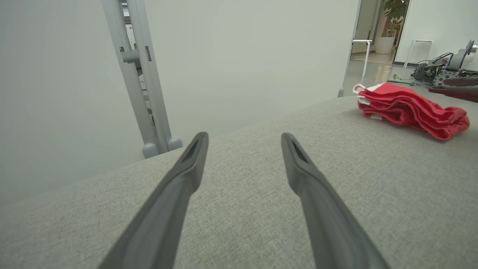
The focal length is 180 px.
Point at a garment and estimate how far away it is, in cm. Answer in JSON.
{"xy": [410, 110], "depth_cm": 27.1}
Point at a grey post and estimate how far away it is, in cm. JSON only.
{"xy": [137, 78], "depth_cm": 45.8}
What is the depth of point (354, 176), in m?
0.191
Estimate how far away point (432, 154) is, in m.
0.224
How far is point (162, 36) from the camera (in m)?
0.444
